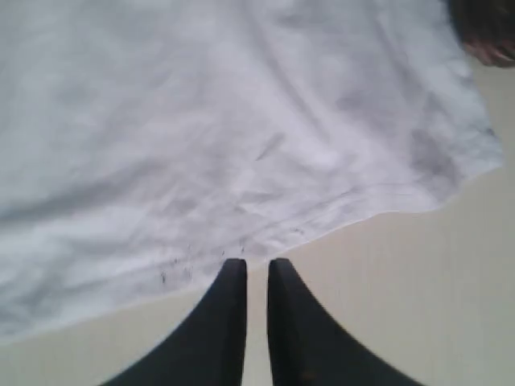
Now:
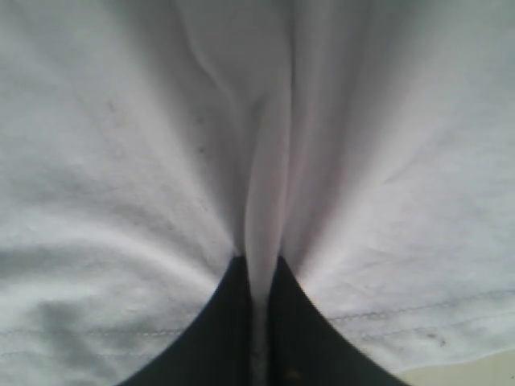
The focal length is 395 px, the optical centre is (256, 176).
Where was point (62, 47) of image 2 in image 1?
[40, 164]
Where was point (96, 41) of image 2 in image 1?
[58, 159]
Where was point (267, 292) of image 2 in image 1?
on the gripper
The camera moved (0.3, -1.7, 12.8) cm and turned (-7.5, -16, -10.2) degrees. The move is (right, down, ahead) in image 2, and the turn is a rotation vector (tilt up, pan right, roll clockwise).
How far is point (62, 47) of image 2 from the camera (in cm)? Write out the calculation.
Match in image 1: (40, 164)
Lens distortion: small
With the camera's turn undone = (40, 164) rotated by (7.5, 16, 10.2) degrees = (174, 90)
Shift in x = 174 - 62 = 112 px
Pixels from centre = 174 - 256 = -82 px
Depth = (focal length * move right - pixels from centre * move ahead) / shift = (395 * 0.3 - (-82) * 12.8) / 112 = (118.5 - (-1049.6)) / 112 = 1168.1 / 112 = 10.4 cm
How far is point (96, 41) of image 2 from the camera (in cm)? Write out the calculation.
Match in image 1: (58, 159)
Lens distortion: small
With the camera's turn undone = (58, 159) rotated by (7.5, 16, 10.2) degrees = (189, 87)
Shift in x = 189 - 96 = 93 px
Pixels from centre = 189 - 256 = -67 px
Depth = (focal length * move right - pixels from centre * move ahead) / shift = (395 * 0.3 - (-67) * 12.8) / 93 = (118.5 - (-857.6)) / 93 = 976.1 / 93 = 10.5 cm
